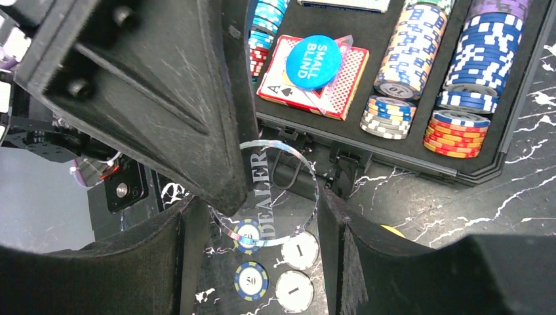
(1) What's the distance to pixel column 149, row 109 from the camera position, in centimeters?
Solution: About 9.0 cm from the camera.
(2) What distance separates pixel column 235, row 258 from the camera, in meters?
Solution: About 0.321 m from the camera.
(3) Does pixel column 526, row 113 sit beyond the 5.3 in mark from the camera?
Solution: yes
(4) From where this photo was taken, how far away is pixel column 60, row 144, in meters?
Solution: 0.314 m.
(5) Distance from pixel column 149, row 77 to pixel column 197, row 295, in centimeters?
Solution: Looks like 30.8 cm.
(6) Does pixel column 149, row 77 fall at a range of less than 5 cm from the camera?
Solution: no
